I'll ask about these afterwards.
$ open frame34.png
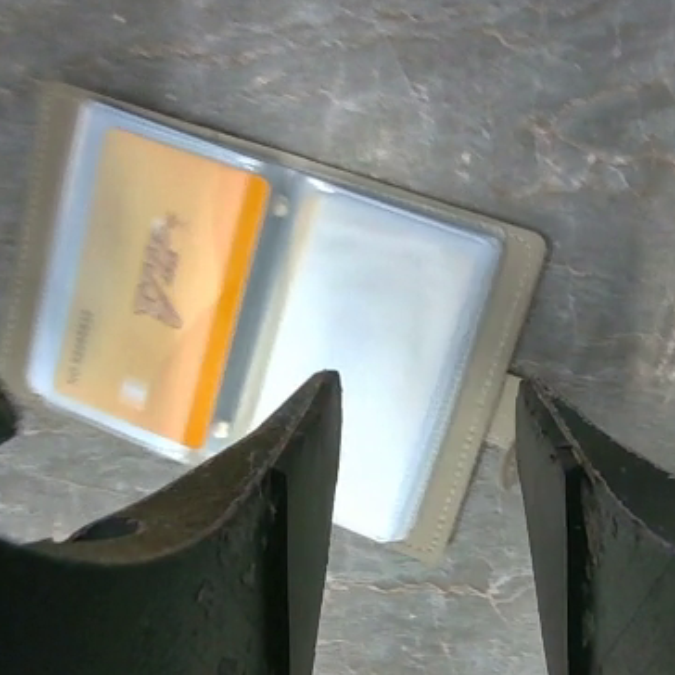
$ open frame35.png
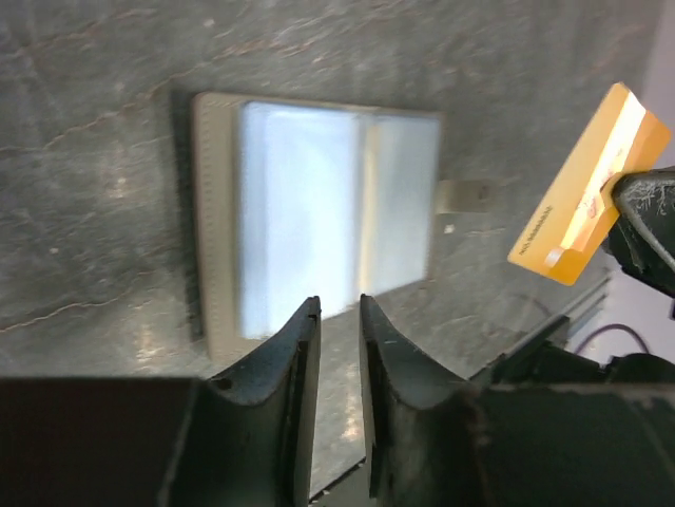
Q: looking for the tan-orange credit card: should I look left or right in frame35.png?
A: right
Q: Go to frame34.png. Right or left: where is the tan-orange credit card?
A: left
